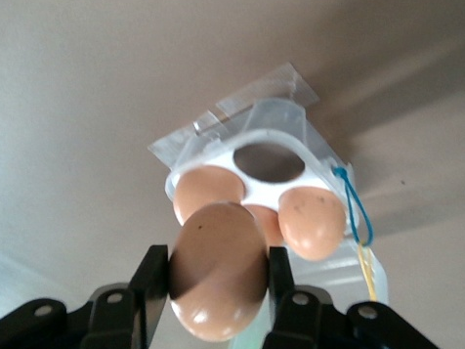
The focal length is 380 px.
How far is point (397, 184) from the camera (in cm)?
25.3
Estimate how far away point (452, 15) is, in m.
0.171
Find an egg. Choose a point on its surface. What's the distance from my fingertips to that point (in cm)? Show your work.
Where the fingertips would meet: pixel (219, 267), depth ≈ 16.4 cm
Egg: pixel (219, 262), depth ≈ 13.6 cm
Forward = object depth - fingertip depth = 13.6 - 16.4 = -2.8 cm
Right of the fingertips ≈ 0.2 cm
Down from the fingertips ≈ -1.2 cm
Straight-line distance = sqrt(forward^2 + right^2 + down^2) = sqrt((-2.8)^2 + 0.2^2 + (-1.2)^2) = 3.1 cm
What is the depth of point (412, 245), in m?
0.296
